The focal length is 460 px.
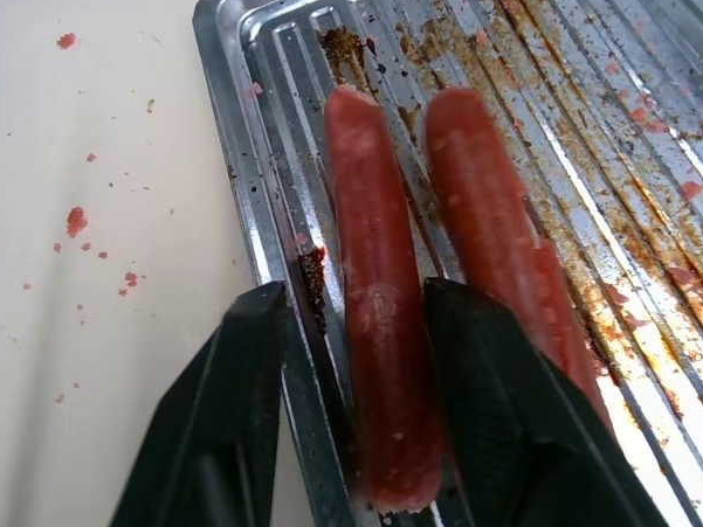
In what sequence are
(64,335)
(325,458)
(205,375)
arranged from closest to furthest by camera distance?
(205,375) → (325,458) → (64,335)

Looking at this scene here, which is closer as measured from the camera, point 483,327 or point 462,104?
point 483,327

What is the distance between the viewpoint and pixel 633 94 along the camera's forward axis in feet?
0.395

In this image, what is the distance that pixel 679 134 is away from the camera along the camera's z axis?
11.5 cm

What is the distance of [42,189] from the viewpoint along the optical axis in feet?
0.460

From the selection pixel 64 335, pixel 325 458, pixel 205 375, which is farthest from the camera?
pixel 64 335

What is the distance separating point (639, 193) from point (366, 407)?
0.083 metres

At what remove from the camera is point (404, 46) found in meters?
0.136

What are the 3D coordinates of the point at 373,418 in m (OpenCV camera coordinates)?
(0.004, 0.029, 0.088)

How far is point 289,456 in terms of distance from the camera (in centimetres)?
9.9

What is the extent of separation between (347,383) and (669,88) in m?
0.110

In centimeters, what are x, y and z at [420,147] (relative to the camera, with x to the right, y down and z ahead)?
(1.8, -3.1, 12.5)

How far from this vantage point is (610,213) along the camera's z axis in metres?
0.112

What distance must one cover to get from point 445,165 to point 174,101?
0.088 m

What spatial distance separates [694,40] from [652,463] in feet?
0.347

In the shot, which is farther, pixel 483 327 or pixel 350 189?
pixel 350 189

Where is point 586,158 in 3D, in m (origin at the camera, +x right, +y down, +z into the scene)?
(0.059, -0.027, 0.117)

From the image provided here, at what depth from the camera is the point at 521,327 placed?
77 mm

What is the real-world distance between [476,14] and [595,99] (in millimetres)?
43

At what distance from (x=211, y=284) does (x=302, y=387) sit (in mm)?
39

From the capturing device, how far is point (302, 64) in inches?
5.39

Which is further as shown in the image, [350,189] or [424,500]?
[350,189]

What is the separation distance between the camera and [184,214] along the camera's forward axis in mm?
128
